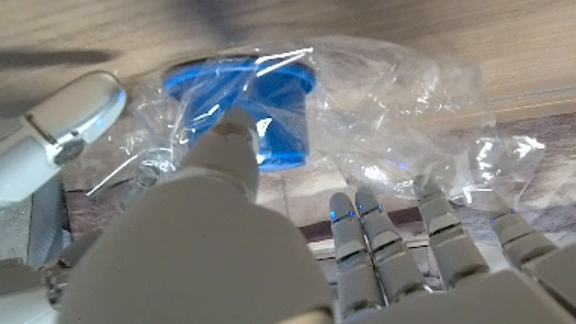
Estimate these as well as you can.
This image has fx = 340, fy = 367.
Out of point 540,97 and point 523,21, the one further from the camera is point 540,97.
In the real scene, point 192,41 and point 77,109 are separated by two inches, point to point.
In this image, the depth of point 195,35 is roughly six inches.
